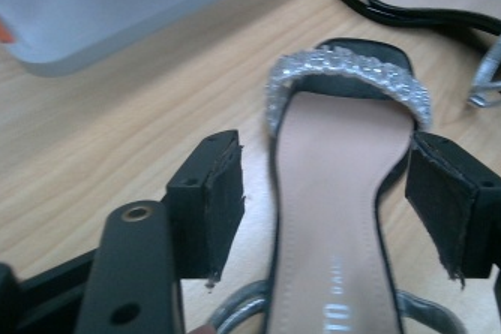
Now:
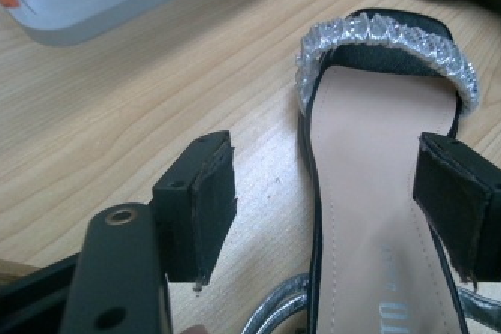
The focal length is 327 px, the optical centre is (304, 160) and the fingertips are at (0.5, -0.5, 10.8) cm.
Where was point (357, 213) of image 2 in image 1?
[313, 226]
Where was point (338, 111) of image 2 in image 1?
[304, 133]
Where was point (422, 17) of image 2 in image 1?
[385, 45]
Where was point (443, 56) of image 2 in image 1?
[396, 83]
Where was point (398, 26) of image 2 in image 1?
[355, 57]
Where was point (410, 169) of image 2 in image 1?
[368, 184]
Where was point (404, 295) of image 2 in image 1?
[349, 298]
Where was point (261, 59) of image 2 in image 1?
[237, 85]
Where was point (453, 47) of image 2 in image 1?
[408, 74]
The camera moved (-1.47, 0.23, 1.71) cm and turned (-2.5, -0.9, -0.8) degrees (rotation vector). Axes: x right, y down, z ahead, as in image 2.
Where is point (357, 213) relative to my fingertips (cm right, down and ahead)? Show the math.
Match in image 1: (313, 226)
Lens distortion: small
Corrected for the turn = (313, 226) rotated by (2.5, 0.9, 0.8) degrees = (317, 211)
Parallax in x = 317 - 357 = -40 px
Pixels from centre = 317 - 304 = 13 px
Depth = (focal length * move right - pixels from centre * move ahead) / parallax = (327 * (-1.47) - 13 * 1.71) / (-40) = (-480.69 - 22.23) / (-40) = -502.92 / (-40) = 12.6 cm
Right of the camera = (x - centre x) * depth / focal length = (357 - 304) * 12.6 / 327 = 2.0 cm
Down from the camera = (y - centre y) * depth / focal length = (213 - 160) * 12.6 / 327 = 2.0 cm
From the fingertips = (right, down, depth) - fingertips = (2.0, 2.0, 12.6) - (0.5, -0.5, 10.8) = (1.5, 2.5, 1.8) cm
Between the fingers? no
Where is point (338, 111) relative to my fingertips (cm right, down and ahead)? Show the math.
Match in image 1: (304, 133)
Lens distortion: small
Corrected for the turn = (304, 133) rotated by (2.5, 0.9, 0.8) degrees = (310, 119)
Parallax in x = 310 - 338 = -28 px
Pixels from centre = 310 - 304 = 6 px
Depth = (focal length * move right - pixels from centre * move ahead) / parallax = (327 * (-1.47) - 6 * 1.71) / (-28) = (-480.69 - 10.26) / (-28) = -490.95 / (-28) = 17.5 cm
Right of the camera = (x - centre x) * depth / focal length = (338 - 304) * 17.5 / 327 = 1.8 cm
Down from the camera = (y - centre y) * depth / focal length = (111 - 160) * 17.5 / 327 = -2.6 cm
From the fingertips = (right, down, depth) - fingertips = (1.8, -2.6, 17.5) - (0.5, -0.5, 10.8) = (1.3, -2.1, 6.7) cm
Between the fingers? no
